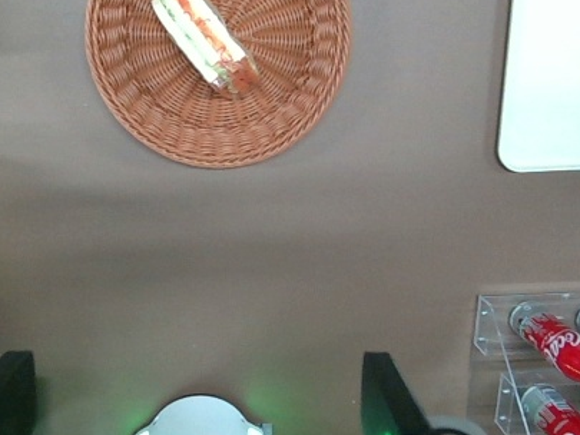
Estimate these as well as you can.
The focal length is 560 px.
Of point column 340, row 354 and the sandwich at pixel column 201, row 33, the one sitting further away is point column 340, row 354.
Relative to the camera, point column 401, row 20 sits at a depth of 0.676 m.
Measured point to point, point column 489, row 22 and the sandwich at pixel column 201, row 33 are 0.368 m apart.
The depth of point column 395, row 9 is 0.671 m.
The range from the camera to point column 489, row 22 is 0.692 m.
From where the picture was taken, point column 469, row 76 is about 0.710 m away.
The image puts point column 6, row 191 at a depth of 0.672 m.
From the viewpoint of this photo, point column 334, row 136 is 0.710 m away.
